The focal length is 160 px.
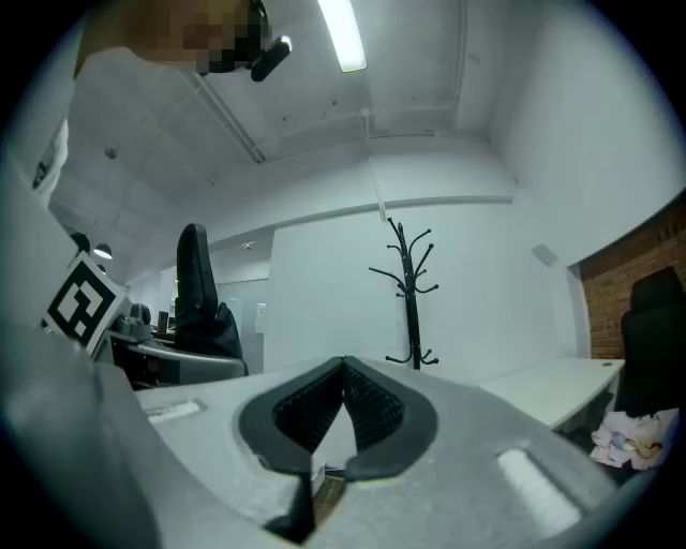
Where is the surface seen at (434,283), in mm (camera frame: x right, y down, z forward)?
(652, 76, 1072)

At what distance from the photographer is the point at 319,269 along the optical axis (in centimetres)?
136.1

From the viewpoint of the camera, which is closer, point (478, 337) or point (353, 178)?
point (478, 337)

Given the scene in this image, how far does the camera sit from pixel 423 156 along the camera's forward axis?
143.1cm

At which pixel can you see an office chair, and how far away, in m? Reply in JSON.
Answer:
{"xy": [198, 295], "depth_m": 0.117}

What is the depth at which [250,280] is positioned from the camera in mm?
2185

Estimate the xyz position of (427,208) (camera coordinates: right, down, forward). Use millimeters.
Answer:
(739, -572, 1286)

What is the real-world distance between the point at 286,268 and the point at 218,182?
299.6cm

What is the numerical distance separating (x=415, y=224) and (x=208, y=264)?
1410 mm

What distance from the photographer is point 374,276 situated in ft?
3.96

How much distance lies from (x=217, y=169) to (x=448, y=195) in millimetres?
3768

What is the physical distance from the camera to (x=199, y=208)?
8.266 ft

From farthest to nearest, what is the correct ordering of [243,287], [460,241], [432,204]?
1. [243,287]
2. [432,204]
3. [460,241]

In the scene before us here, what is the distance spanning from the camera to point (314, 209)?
155.7 cm

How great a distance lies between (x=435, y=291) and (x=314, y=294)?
3.021 feet

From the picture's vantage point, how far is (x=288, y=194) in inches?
70.07

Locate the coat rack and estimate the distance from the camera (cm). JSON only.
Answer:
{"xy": [409, 290], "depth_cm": 79.3}

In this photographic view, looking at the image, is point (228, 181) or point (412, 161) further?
point (228, 181)

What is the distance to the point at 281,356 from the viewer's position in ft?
3.91
